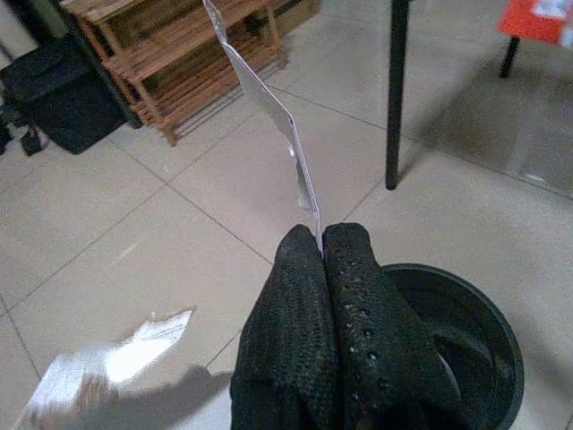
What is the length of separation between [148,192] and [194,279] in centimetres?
35.0

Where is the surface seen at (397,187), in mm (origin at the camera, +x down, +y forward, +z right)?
(-69, 903, 265)

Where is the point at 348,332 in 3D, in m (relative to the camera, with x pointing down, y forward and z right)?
(0.019, 0.060, 0.010)

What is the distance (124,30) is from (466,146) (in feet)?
3.40

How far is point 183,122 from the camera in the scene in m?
1.22

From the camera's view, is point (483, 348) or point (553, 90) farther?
point (553, 90)

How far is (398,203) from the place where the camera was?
2.873 ft

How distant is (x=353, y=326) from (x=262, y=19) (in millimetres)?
1434

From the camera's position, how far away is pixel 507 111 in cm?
97.2

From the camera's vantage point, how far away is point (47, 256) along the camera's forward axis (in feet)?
3.27

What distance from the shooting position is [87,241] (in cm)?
99.7

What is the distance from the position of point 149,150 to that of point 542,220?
1.10 m

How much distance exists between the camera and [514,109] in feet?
3.18

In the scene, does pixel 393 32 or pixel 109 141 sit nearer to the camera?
pixel 393 32

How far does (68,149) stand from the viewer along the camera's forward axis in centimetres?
120.7

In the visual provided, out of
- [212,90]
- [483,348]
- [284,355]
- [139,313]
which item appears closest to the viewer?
[284,355]

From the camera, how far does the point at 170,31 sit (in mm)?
1123
